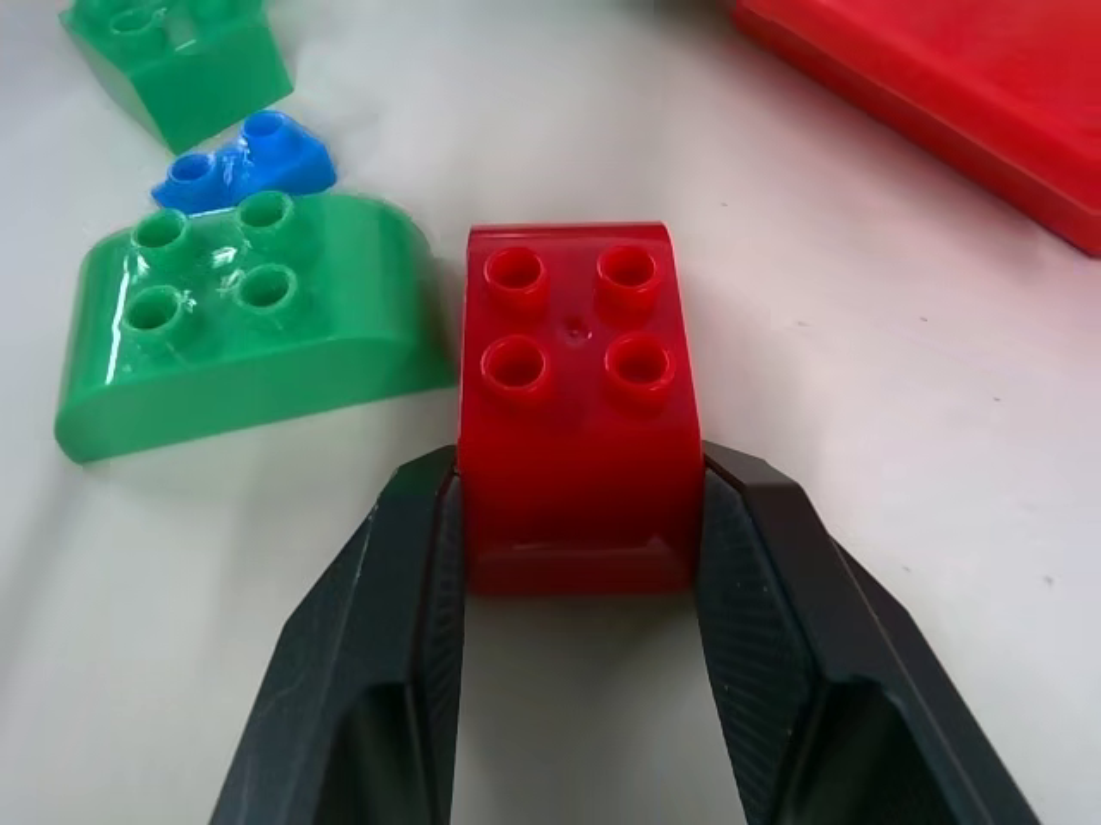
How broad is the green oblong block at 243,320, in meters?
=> approximately 0.033 meters
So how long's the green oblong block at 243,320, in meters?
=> approximately 0.054 meters
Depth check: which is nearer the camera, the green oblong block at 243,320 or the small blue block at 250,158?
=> the green oblong block
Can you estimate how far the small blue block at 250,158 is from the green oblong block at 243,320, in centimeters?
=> approximately 4.7 centimeters
